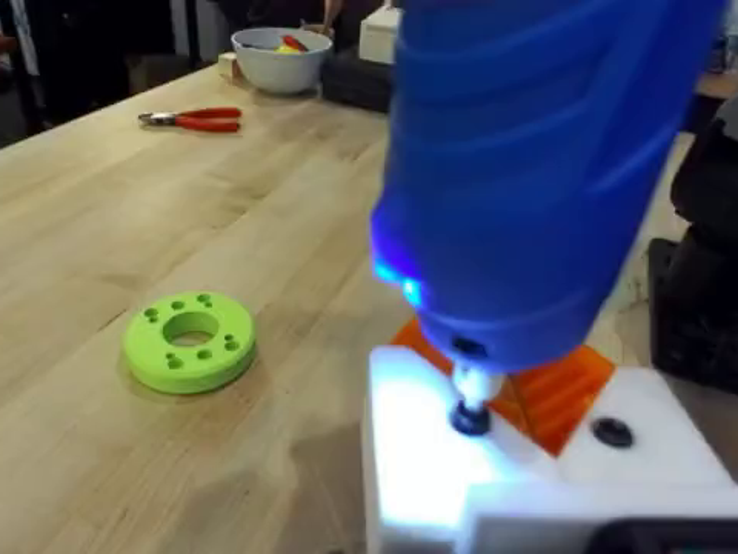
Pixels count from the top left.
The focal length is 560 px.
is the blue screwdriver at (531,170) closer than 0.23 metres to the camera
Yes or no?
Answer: yes
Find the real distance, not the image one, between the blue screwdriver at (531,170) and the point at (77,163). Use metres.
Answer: 0.635 metres
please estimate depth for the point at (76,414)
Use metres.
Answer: 0.338 metres
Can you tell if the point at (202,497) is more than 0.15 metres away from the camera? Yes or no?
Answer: yes
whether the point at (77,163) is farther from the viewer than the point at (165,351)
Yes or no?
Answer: yes
